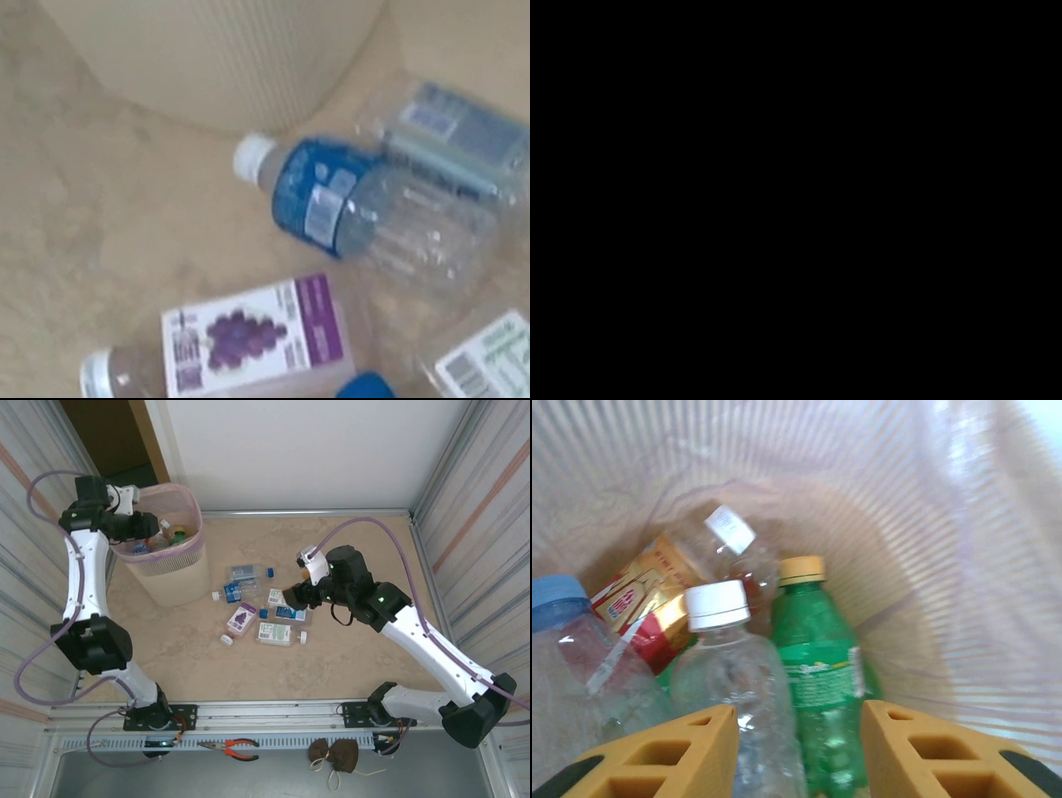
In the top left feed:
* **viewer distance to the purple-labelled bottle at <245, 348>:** 14 inches.
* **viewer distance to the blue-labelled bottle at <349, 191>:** 15 inches.
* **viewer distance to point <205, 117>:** 19 inches.
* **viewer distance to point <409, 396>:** 14 inches.
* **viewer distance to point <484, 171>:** 15 inches.
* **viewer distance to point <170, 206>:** 19 inches.
